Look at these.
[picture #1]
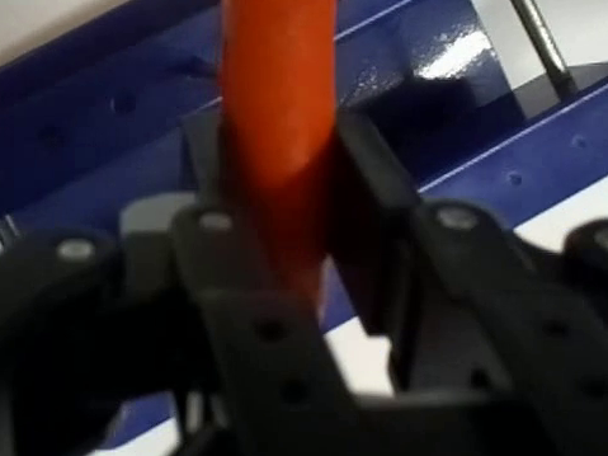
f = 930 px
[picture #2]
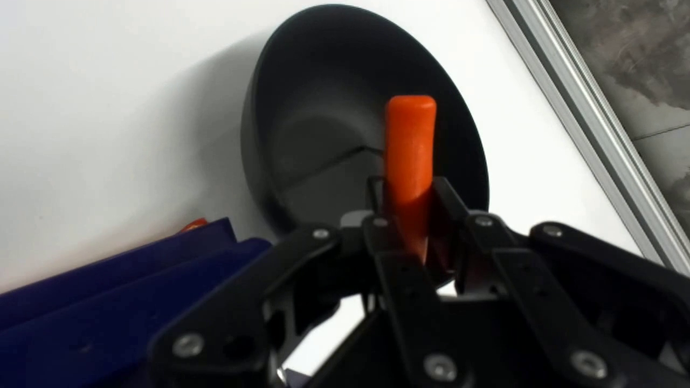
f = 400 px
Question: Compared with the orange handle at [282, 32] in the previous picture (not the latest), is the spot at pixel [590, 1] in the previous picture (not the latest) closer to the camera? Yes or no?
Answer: No

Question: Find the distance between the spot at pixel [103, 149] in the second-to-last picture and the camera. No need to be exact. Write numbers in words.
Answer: Two hundred forty-six millimetres

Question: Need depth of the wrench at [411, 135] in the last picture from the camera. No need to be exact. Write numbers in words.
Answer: One hundred forty-six millimetres

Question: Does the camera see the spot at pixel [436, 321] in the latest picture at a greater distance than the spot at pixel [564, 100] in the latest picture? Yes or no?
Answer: No

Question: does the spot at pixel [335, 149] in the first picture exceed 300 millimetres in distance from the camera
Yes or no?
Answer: No

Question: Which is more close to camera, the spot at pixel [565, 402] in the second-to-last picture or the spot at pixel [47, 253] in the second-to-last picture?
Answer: The spot at pixel [565, 402] in the second-to-last picture

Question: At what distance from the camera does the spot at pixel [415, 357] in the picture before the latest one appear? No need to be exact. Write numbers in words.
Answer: One hundred twenty-seven millimetres

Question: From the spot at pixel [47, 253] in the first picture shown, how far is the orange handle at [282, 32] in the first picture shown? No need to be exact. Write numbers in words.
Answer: Fifty-four millimetres

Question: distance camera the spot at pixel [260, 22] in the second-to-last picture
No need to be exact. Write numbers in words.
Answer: One hundred forty-five millimetres

